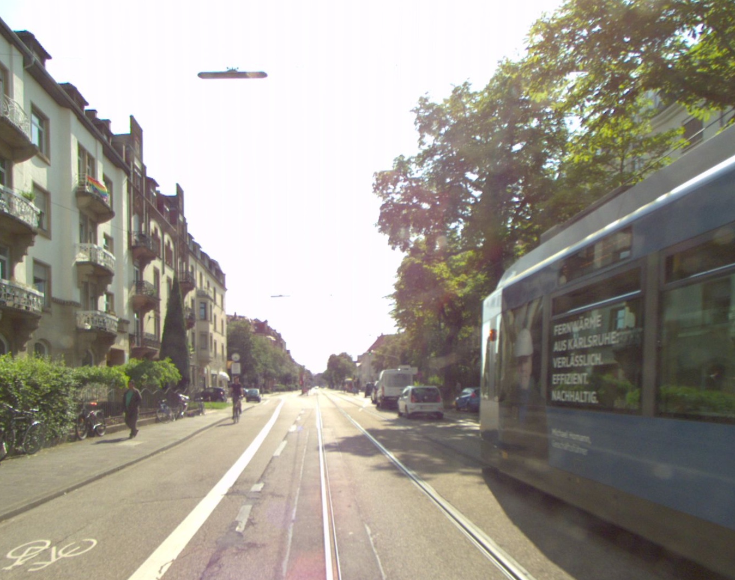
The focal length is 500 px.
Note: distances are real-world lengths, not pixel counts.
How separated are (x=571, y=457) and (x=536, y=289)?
1993 mm

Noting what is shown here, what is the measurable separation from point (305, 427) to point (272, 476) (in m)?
9.67

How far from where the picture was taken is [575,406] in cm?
492

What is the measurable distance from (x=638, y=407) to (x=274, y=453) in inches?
348

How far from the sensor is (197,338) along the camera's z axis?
4994cm

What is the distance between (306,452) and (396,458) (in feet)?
8.30

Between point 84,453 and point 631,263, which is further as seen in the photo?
point 84,453

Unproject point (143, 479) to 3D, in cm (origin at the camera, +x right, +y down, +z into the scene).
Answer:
(-412, 341, 821)

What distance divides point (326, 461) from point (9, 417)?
22.6 feet

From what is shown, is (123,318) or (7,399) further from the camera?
(123,318)

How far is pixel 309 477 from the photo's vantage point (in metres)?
8.48

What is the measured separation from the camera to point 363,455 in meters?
10.9

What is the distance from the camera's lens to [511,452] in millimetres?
6395

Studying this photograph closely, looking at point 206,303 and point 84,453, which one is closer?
point 84,453

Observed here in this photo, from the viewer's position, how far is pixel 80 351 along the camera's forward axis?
2369 cm

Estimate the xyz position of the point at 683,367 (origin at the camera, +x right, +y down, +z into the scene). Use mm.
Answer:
(2151, 566, 3673)

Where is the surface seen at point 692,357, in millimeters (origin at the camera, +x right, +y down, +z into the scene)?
(2240, 503, 3742)

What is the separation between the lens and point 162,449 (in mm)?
11800

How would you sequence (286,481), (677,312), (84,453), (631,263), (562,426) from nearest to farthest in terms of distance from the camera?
(677,312), (631,263), (562,426), (286,481), (84,453)

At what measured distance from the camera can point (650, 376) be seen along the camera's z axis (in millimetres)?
4243

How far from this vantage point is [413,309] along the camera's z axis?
130 feet

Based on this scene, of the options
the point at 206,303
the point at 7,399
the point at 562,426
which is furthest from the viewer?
the point at 206,303

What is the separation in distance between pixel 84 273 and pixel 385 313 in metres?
29.5
